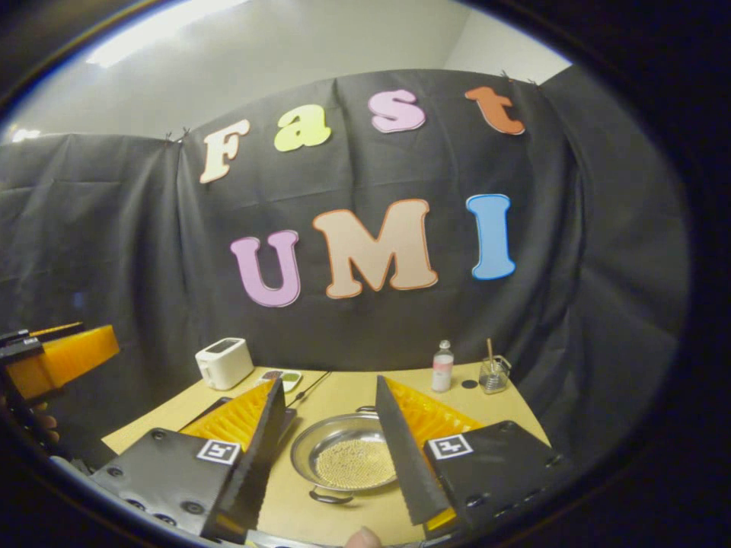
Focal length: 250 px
(1) Compute the depth of the surface at (172, 140) in camera coordinates. Report lengths in inches. No need to be exact.
Solution: 32 inches.
(2) Report the depth value at the surface at (169, 342). Report lengths in inches. No need to be exact.
Solution: Maybe 29 inches.
(3) Give me the range from the camera to the surface at (292, 403). Report lengths in inches. No need to be exact.
Solution: It's roughly 25 inches from the lens.
(4) What's the depth to the surface at (437, 135)? Report lengths in inches. No need to be exact.
Solution: About 27 inches.
